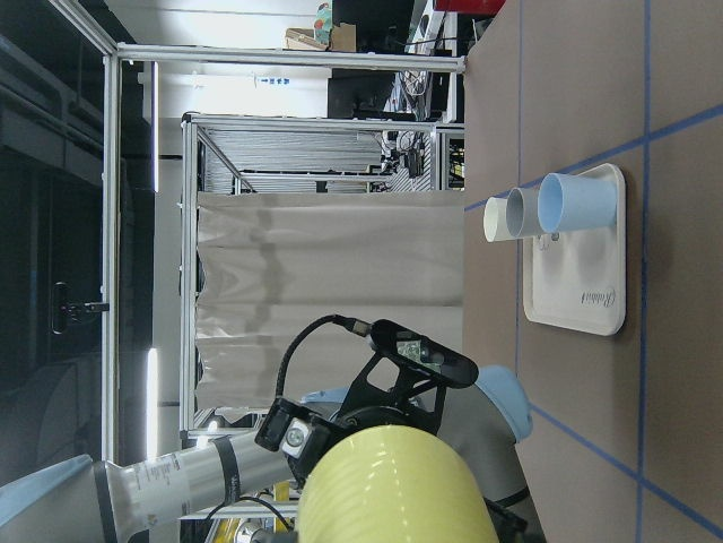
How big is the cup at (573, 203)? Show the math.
True size ≈ 9.5 cm
Endpoints: (538, 203), (616, 203)
Apparent size = 616 - 538 = 78 px
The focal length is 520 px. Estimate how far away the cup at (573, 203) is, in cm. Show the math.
Depth = focal length * true size / apparent size = 520 * 9.5 / 78 = 63.3 cm
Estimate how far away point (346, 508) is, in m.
0.154
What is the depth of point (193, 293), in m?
1.937
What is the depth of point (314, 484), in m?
0.179
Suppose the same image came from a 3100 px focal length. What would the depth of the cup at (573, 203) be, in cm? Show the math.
Depth = focal length * true size / apparent size = 3100 * 9.5 / 78 = 377.6 cm
